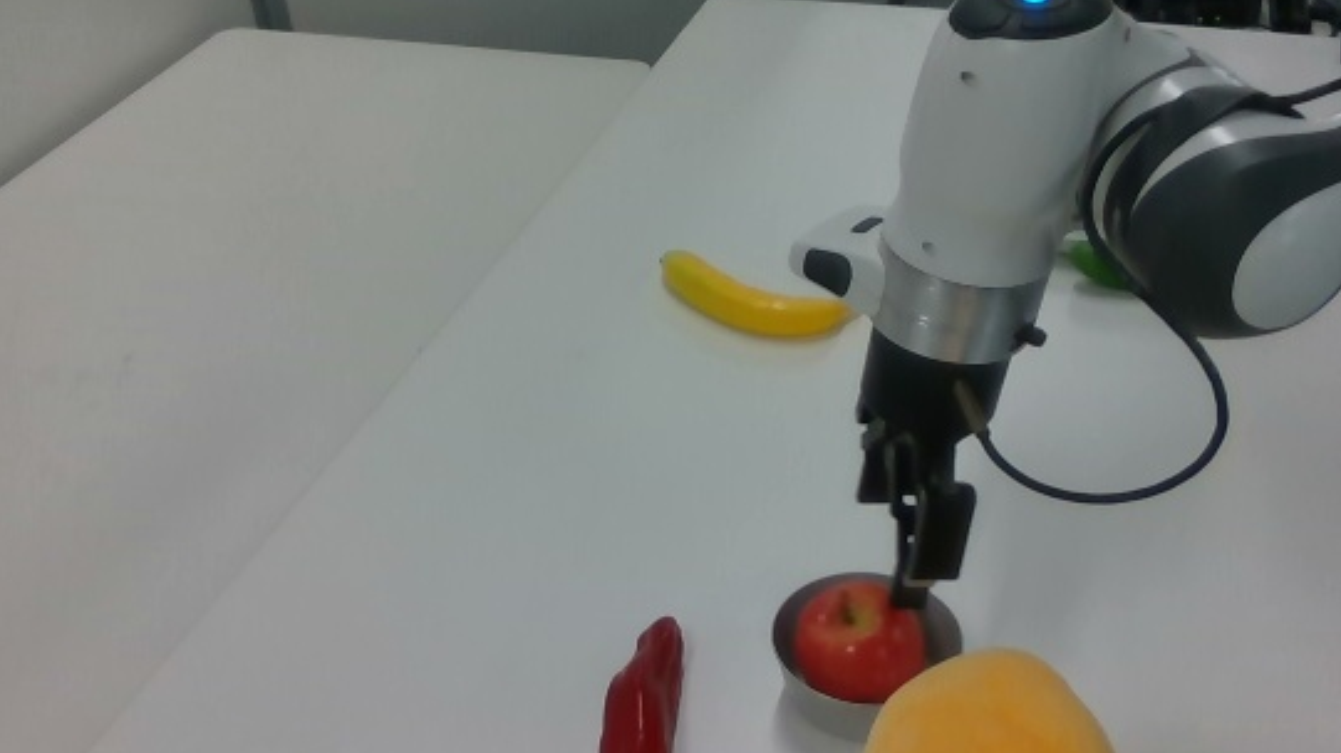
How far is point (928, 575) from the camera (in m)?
0.810
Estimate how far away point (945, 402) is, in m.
0.784
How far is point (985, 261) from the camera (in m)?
0.725
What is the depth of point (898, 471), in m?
0.828
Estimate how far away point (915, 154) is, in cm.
71.8
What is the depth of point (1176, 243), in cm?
66.4
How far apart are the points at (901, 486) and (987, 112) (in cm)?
23.0
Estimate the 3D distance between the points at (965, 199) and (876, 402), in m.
0.141
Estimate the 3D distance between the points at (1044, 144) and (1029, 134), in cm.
0.9
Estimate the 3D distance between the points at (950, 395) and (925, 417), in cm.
1.9
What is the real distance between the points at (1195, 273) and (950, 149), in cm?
12.2
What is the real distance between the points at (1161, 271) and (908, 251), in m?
0.122
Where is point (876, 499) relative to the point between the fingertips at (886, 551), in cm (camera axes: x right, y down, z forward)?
0.0, -2.9, 3.3
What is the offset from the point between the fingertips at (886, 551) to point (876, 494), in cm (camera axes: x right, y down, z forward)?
-0.1, -3.2, 3.0
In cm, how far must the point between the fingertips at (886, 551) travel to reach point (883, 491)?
4.5
